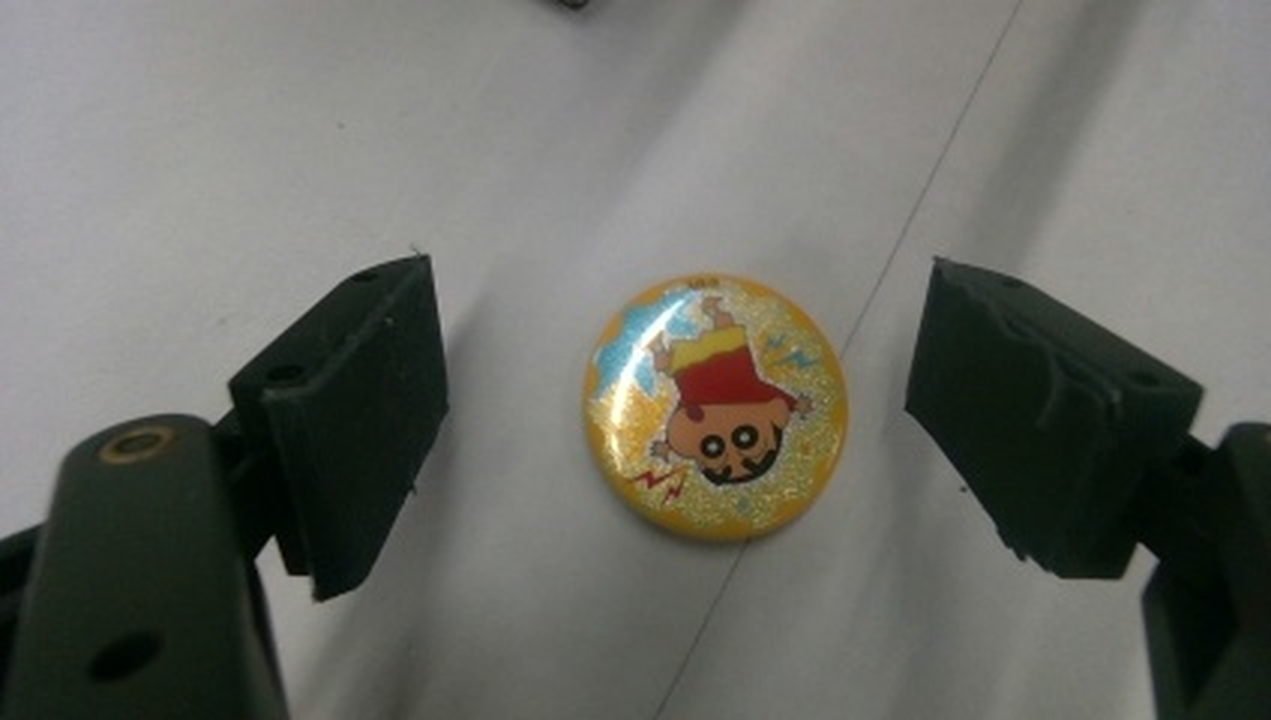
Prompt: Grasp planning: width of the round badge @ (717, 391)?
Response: 1.7 in

